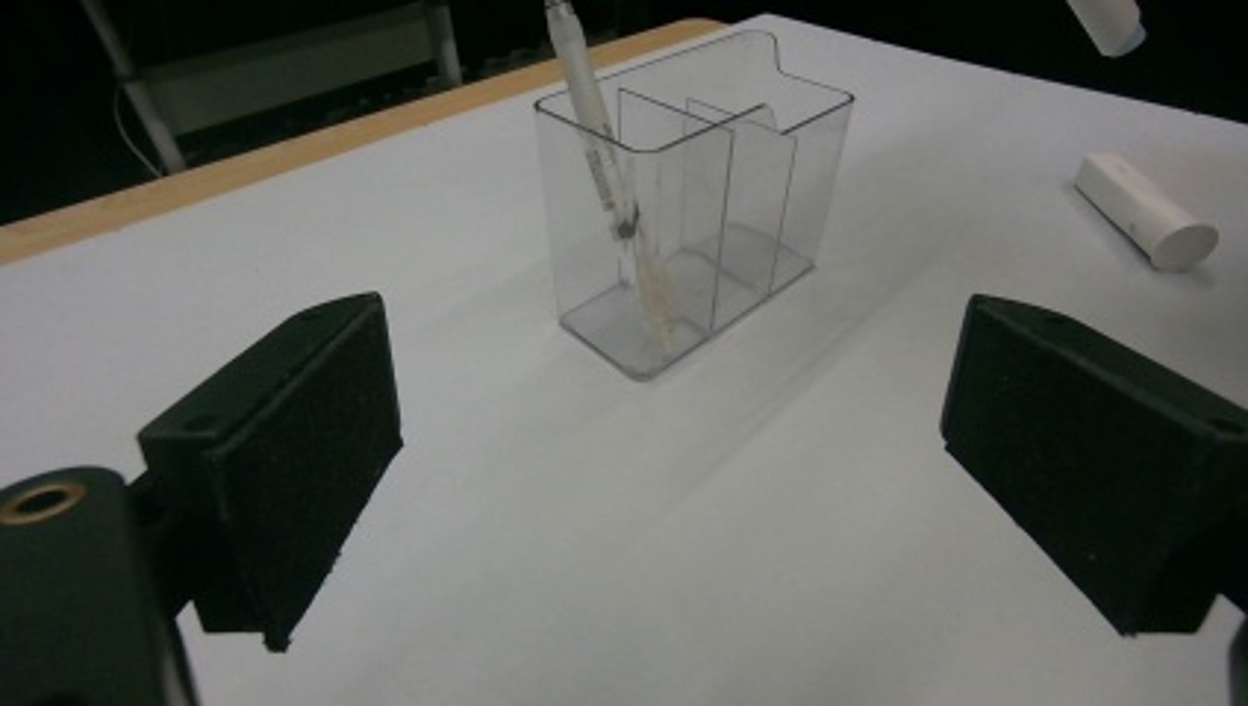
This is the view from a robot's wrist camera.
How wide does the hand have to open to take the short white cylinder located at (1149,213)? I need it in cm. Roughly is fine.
3 cm.
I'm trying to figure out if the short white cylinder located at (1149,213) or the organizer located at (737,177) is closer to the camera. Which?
The organizer.
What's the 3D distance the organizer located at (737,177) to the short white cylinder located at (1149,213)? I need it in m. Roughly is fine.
0.24 m.
